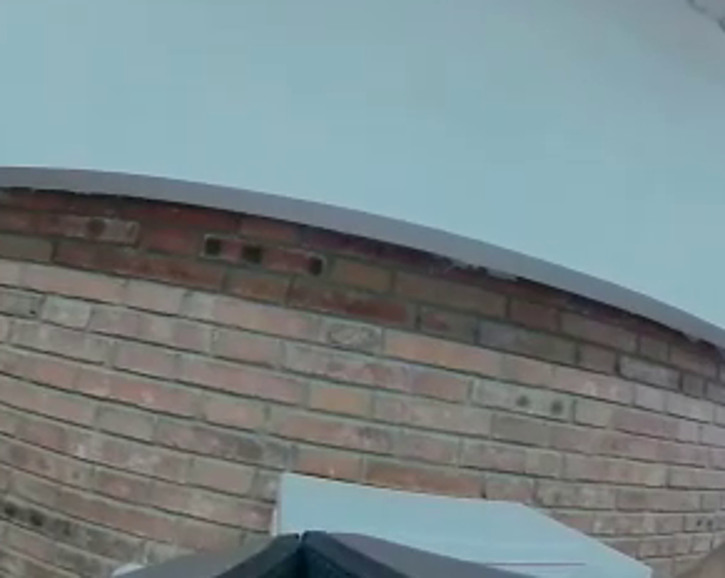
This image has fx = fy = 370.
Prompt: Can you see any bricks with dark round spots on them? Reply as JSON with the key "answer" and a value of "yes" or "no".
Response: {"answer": "yes"}

Prompt: What distance is the brick wall located at 138,352 from the camera at? A rough figure will do.
Response: 0.60 m

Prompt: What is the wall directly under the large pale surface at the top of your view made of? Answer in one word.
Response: Brick

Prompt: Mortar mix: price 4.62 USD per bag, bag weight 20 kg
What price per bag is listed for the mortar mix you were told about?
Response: The mortar mix is listed at 4.62 USD per bag.

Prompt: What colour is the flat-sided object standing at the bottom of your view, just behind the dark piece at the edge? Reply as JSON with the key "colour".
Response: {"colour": "white"}

